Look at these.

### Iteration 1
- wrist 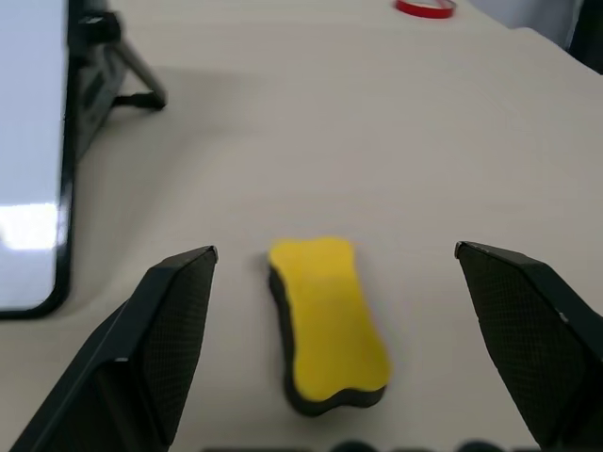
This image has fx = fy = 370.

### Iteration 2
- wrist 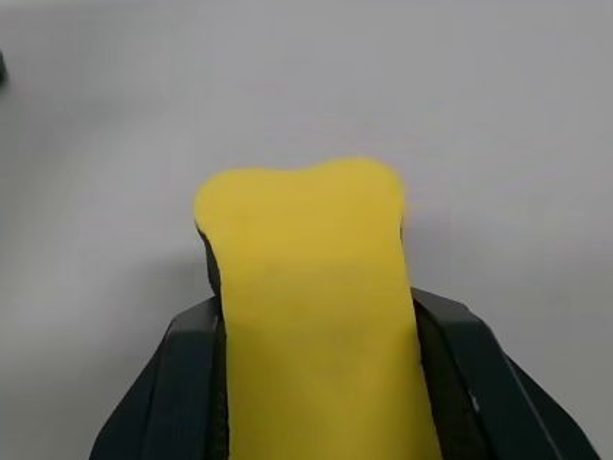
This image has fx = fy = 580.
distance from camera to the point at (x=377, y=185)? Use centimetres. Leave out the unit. 10.6
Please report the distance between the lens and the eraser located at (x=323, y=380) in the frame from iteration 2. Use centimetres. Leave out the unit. 8.2
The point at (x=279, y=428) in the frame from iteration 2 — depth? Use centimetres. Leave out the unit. 7.8
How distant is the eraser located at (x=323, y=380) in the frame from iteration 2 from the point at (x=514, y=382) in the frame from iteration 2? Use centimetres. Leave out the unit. 2.6
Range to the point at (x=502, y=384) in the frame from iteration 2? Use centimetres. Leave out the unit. 7.0
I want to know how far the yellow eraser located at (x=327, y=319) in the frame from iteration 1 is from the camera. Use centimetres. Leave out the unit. 14.4
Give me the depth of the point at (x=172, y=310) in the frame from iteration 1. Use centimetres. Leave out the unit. 7.1
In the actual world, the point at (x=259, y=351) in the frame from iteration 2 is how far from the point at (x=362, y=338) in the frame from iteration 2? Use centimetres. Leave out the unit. 1.6
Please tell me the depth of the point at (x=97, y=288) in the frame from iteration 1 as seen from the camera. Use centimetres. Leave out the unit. 16.6
